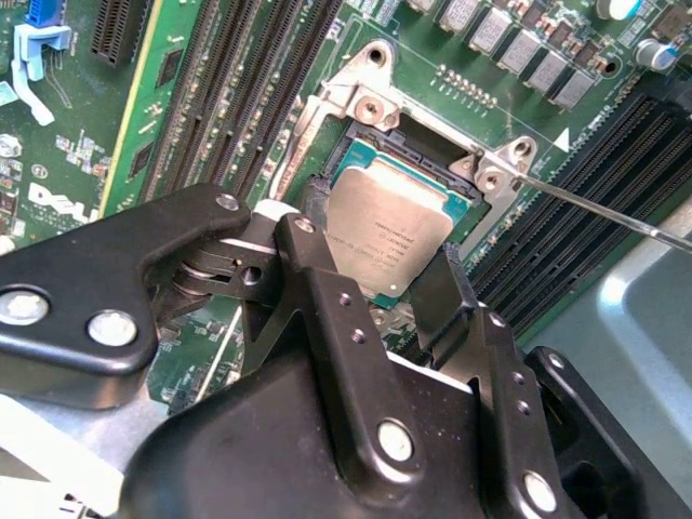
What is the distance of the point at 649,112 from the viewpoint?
5.14 inches

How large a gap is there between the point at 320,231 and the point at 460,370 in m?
0.050

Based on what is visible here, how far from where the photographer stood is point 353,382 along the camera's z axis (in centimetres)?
6.7

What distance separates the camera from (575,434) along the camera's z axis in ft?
0.328

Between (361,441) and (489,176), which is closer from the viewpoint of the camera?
(361,441)

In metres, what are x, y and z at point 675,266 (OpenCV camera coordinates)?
(0.117, 0.003, 0.149)

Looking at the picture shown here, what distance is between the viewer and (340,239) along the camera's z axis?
0.478 ft

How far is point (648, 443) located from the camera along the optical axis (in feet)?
0.424

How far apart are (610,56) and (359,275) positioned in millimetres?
101

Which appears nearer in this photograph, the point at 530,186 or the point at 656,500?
the point at 656,500

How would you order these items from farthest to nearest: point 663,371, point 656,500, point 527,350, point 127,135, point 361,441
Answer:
point 527,350
point 663,371
point 127,135
point 656,500
point 361,441

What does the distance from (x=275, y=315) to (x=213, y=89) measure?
7.3cm

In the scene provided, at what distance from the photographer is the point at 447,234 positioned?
14.5 cm

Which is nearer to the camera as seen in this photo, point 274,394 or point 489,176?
point 274,394

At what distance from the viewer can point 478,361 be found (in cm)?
10.2

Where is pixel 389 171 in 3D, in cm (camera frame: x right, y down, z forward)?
(1.4, -2.7, 13.7)

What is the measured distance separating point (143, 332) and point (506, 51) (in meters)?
0.115

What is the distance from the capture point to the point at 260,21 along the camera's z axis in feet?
0.385

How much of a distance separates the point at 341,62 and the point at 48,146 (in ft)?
0.330

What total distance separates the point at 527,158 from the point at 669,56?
4.4 centimetres

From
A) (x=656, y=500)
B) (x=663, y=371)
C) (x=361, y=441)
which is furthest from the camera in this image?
(x=663, y=371)

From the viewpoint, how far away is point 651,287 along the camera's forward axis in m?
0.154

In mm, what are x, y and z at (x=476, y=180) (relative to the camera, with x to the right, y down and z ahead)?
(43, -25, 139)
